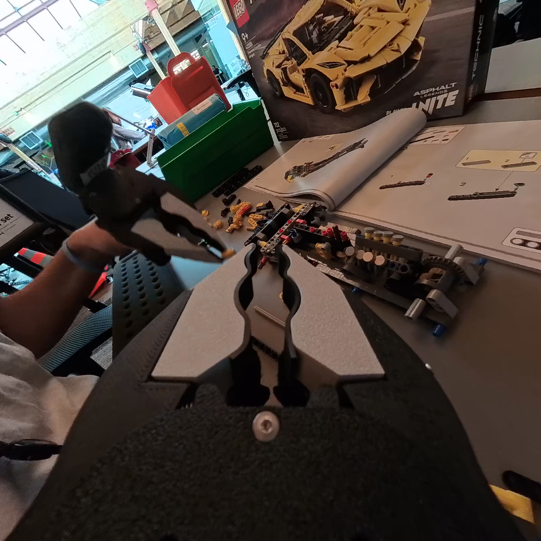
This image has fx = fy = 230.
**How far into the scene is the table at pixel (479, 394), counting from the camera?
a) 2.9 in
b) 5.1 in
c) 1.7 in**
b)

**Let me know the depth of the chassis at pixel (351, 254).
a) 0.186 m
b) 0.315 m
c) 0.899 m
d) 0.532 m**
a)

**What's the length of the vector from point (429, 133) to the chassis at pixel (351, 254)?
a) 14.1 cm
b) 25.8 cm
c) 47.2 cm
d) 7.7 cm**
b)

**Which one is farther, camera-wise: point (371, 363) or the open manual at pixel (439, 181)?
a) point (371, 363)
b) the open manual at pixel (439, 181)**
b)

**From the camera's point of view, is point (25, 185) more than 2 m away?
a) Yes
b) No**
b)

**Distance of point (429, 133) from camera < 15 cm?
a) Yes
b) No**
b)

